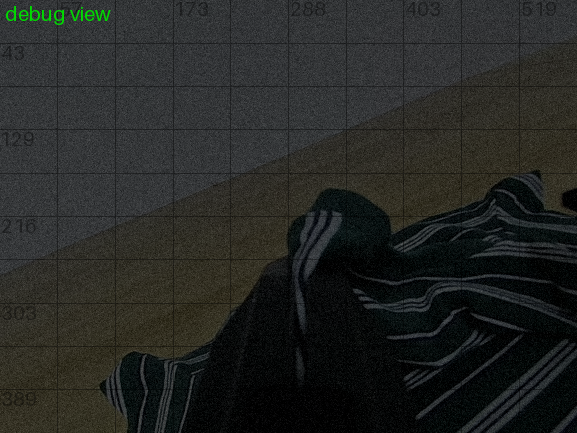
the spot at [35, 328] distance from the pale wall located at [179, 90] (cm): 53.7
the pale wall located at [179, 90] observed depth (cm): 63.1
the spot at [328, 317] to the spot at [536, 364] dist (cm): 13.9
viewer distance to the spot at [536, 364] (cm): 13.3
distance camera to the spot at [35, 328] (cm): 36.2
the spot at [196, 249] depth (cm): 41.2
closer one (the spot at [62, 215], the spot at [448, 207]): spot at [448, 207]
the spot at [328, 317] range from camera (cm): 6.4
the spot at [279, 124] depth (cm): 72.1
